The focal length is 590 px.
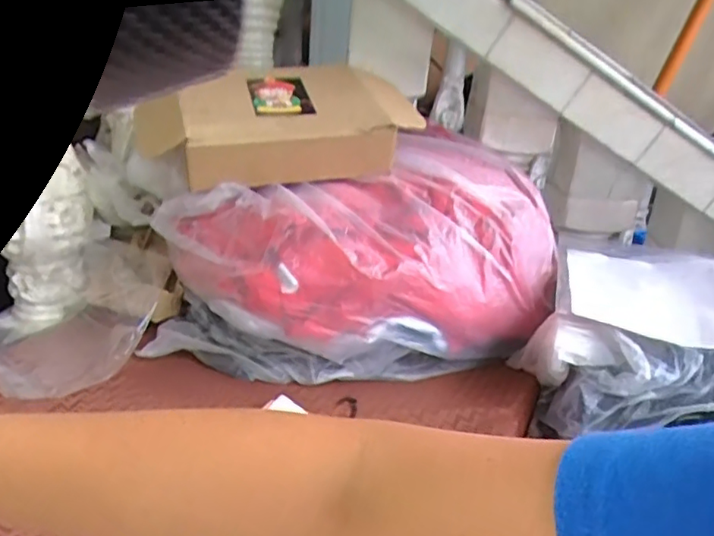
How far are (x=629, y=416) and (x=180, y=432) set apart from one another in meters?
0.59

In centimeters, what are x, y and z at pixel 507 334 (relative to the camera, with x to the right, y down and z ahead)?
(20.3, 8.9, 79.5)

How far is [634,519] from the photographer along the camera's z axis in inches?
7.12

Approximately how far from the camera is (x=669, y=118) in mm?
955

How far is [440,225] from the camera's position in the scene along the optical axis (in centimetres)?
74.0

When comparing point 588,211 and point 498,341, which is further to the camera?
point 588,211

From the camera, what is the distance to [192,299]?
2.539 feet

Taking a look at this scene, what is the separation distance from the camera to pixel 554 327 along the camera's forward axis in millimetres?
698

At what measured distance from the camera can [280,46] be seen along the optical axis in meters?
2.37

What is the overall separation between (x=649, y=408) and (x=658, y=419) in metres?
0.01

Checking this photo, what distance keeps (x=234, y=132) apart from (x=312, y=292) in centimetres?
22.7

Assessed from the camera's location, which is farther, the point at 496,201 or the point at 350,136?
the point at 496,201

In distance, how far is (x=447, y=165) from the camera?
2.713 feet

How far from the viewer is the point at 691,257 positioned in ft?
2.86

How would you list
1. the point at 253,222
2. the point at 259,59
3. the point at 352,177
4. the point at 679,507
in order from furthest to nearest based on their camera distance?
the point at 259,59
the point at 352,177
the point at 253,222
the point at 679,507

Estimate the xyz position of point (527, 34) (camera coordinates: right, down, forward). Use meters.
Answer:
(0.289, -0.395, 1.000)

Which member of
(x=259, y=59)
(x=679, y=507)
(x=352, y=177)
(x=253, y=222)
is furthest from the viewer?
(x=259, y=59)

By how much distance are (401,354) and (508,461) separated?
1.670 ft

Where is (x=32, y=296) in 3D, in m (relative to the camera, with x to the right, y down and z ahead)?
(-0.460, 0.040, 0.839)

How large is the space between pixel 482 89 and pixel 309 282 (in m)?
0.50

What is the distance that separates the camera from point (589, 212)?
3.468ft

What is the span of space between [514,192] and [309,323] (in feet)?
1.22

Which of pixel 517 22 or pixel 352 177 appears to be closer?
pixel 352 177
